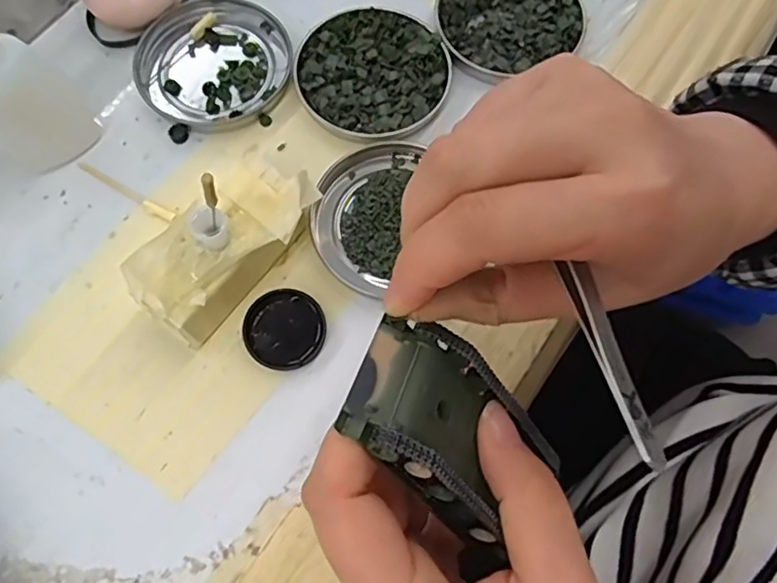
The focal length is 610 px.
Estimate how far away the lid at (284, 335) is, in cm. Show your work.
Edges: (241, 329), (327, 329)
True size ≈ 3.8 cm
Size in pixels = 327 − 241 = 86 px
Depth = focal length × true size ÷ size in pixels = 610 × 3.8 ÷ 86 = 27.0 cm
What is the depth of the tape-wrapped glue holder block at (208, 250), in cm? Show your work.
Edges: (304, 171), (167, 327)
True size ≈ 9.1 cm
Size in pixels = √((304 − 167)² + (327 − 171)²) = 208 px
Depth = focal length × true size ÷ size in pixels = 610 × 9.1 ÷ 208 = 26.7 cm
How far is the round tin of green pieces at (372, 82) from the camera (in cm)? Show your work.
Edges: (294, 71), (452, 71)
True size ≈ 8.2 cm
Size in pixels = 452 − 294 = 158 px
Depth = focal length × true size ÷ size in pixels = 610 × 8.2 ÷ 158 = 31.7 cm
